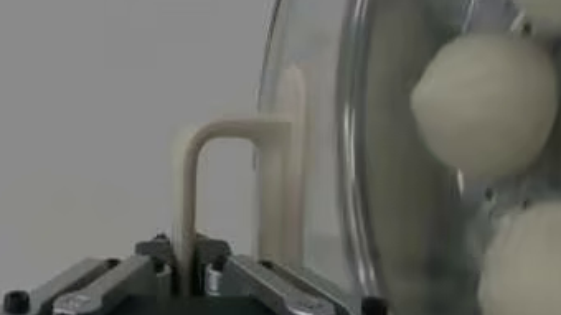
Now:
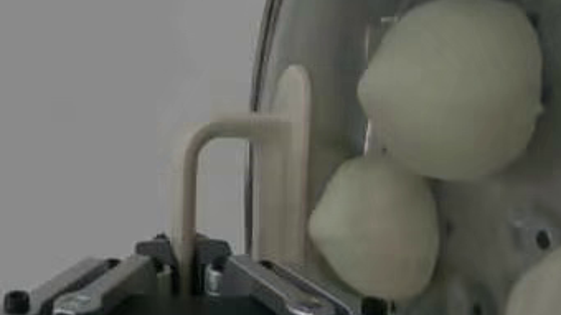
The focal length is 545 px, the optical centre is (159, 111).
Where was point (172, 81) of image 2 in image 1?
[241, 5]
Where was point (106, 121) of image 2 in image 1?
[172, 41]
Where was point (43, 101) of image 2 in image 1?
[111, 17]
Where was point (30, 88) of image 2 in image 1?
[99, 4]
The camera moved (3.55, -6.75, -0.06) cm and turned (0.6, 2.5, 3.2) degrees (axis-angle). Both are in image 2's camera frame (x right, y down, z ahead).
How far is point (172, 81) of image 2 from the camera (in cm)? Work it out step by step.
Match in image 1: (241, 5)
Lens distortion: small
Corrected for the turn = (241, 5) rotated by (-0.6, -2.5, -3.2) degrees = (211, 8)
Disparity in y = 8 - 81 = -73 px
Pixels from centre = 8 - 111 = -103 px
Depth = (focal length * move down - pixels from centre * move ahead) / disparity = (545 * (-6.75) - (-103) * (-0.06)) / (-73) = (-3678.75 - 6.18) / (-73) = -3684.93 / (-73) = 50.5 cm
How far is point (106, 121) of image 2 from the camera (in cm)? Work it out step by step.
Match in image 1: (172, 41)
Lens distortion: small
Corrected for the turn = (172, 41) rotated by (-0.6, -2.5, -3.2) degrees = (144, 47)
Disparity in y = 47 - 121 = -74 px
Pixels from centre = 47 - 111 = -64 px
Depth = (focal length * move down - pixels from centre * move ahead) / disparity = (545 * (-6.75) - (-64) * (-0.06)) / (-74) = (-3678.75 - 3.84) / (-74) = -3682.59 / (-74) = 49.8 cm
